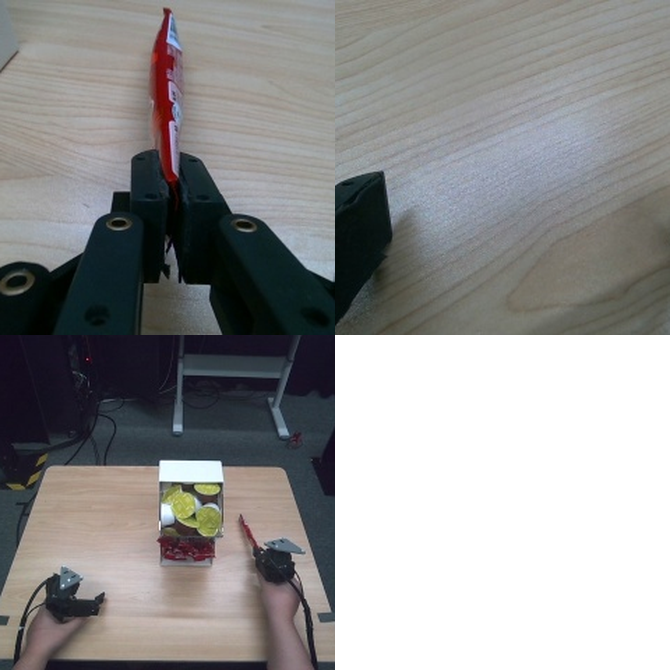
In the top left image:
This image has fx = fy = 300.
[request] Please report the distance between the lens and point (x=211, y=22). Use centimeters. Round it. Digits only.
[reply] 22
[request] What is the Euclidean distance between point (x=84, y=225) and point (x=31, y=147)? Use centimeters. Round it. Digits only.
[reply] 5
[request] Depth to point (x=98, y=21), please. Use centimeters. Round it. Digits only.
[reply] 21
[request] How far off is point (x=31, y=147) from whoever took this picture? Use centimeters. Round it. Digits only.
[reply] 14
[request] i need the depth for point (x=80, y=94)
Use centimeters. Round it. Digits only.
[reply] 17
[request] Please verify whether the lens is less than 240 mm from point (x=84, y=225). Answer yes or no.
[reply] yes
